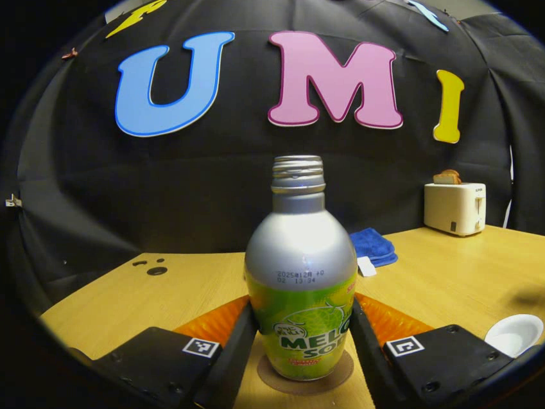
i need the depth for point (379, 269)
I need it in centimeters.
approx. 33.7 centimeters
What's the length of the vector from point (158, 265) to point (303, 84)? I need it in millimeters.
approx. 607 millimeters
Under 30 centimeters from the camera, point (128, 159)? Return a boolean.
false
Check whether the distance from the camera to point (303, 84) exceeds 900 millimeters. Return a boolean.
false
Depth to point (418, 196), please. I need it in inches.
approx. 19.9 inches
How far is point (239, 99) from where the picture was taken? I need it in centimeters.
approx. 39.8 centimeters
